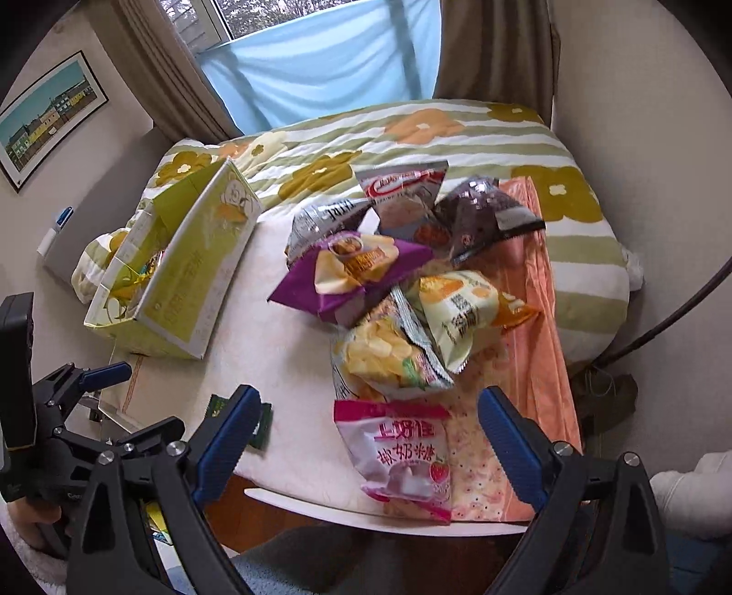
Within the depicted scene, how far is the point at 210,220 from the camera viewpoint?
331mm

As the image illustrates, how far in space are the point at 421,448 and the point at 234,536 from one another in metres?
1.129

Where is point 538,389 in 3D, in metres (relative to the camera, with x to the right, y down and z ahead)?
(0.137, 0.062, 0.189)

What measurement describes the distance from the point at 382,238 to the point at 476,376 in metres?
0.164

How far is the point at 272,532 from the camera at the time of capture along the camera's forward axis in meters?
0.758

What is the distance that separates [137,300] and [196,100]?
1.427m

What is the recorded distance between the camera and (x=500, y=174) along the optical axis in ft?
2.072

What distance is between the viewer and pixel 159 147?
1119 millimetres

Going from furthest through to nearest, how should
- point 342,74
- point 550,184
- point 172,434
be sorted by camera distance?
1. point 342,74
2. point 550,184
3. point 172,434

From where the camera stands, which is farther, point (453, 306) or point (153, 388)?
point (153, 388)

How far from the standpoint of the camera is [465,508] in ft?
0.622

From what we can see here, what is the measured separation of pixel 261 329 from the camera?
0.338m

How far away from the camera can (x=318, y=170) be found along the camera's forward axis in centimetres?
84.1

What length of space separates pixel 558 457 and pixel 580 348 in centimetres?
54.7

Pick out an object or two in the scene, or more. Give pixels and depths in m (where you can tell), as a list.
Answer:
- orange cloth (535,321): 0.218 m
- flowered quilt (412,133): 0.837 m
- pink-and-white candy bag (403,458): 0.189 m
- yellow chip bag (384,357): 0.212 m
- purple chip bag (352,279): 0.249 m
- dark cable (677,316)

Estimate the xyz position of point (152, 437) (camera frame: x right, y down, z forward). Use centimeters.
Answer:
(-12.8, 7.4, 11.8)

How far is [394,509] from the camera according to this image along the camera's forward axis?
0.203 metres

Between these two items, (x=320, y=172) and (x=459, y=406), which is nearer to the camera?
(x=459, y=406)
